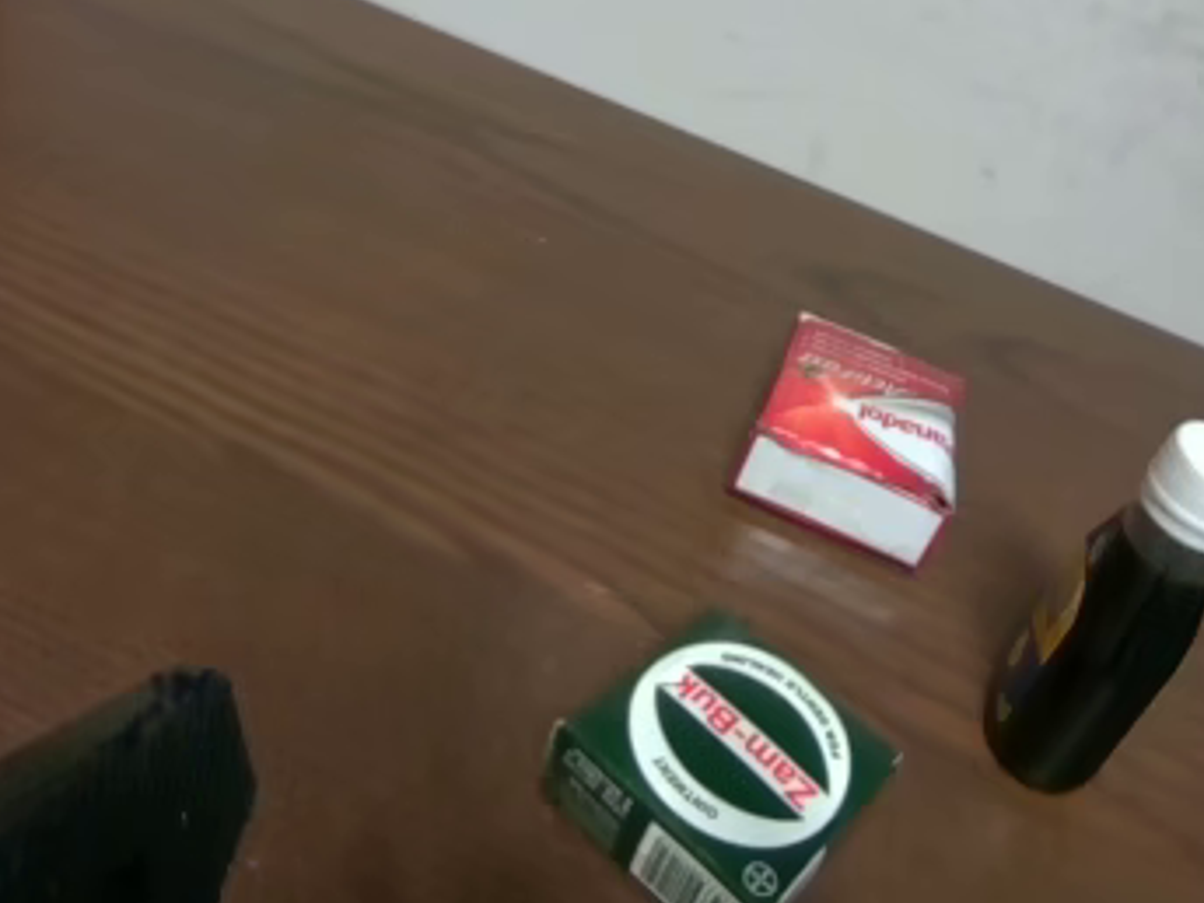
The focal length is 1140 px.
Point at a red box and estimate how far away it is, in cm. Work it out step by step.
Pixel: (845, 460)
Endpoints: (768, 403), (953, 477)
Size in pixels = sqrt((953 - 768)^2 + (477 - 403)^2) = 199 px
Physical size: about 6.5 cm
Distance from the camera = focal length * physical size / size in pixels = 1140 * 6.5 / 199 = 37.2 cm
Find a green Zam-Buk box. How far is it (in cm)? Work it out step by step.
Pixel: (715, 768)
Endpoints: (621, 683), (817, 862)
Size in pixels = sqrt((817 - 621)^2 + (862 - 683)^2) = 265 px
Physical size: about 6.0 cm
Distance from the camera = focal length * physical size / size in pixels = 1140 * 6.0 / 265 = 25.8 cm
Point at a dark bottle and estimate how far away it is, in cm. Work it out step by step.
Pixel: (1093, 652)
Endpoints: (1083, 573), (1186, 650)
Size in pixels = sqrt((1186 - 1083)^2 + (650 - 573)^2) = 129 px
Physical size: about 3.3 cm
Distance from the camera = focal length * physical size / size in pixels = 1140 * 3.3 / 129 = 29.2 cm
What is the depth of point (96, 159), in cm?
42.3
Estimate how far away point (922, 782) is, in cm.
31.1
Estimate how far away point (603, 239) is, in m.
0.497
